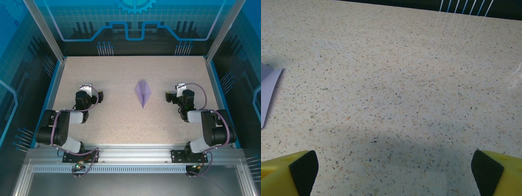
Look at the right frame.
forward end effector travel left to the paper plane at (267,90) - 12.5 cm.
